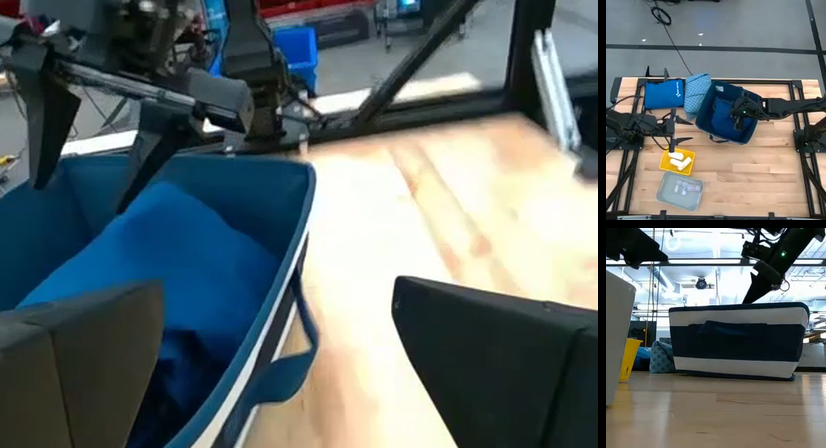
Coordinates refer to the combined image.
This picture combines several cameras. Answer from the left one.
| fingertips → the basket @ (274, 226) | 26.5 cm |
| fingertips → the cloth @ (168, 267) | 20.0 cm |
